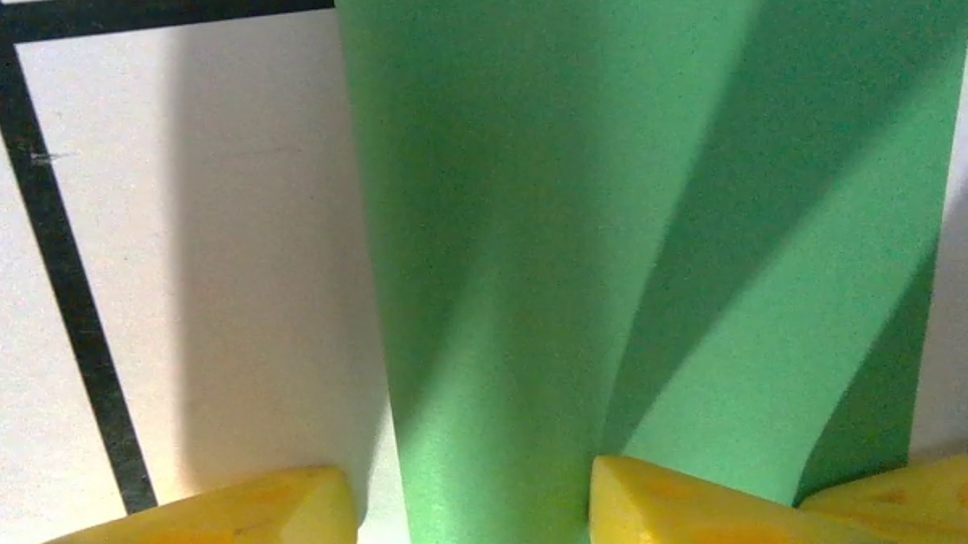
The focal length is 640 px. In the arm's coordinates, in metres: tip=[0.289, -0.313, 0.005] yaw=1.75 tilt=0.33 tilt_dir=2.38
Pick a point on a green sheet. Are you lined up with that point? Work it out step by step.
Green sheet: pixel (654, 91)
Spot straight below the gripper: (458, 485)
Offset right in the image ≈ 0.025 m
Offset up in the image ≈ 0.056 m
Image right, in the arm's axes = (cos(yaw), sin(yaw)) = (cos(1.75), sin(1.75)) = (-0.178, 0.984)
Image up, in the arm's axes = (-sin(yaw), cos(yaw)) = (-0.984, -0.178)
Move = offset right × image right + offset up × image up = 0.025 × (-0.178, 0.984) + 0.056 × (-0.984, -0.178) = (-0.060, 0.015) m
Target = tip + move = (0.289, -0.313) + (-0.060, 0.015) = (0.229, -0.298) m
Length of the move = √((-0.060)² + 0.015²) = 0.062 m
Lined up (within 0.02 m)? 0.062 ≥ 0.02, so no
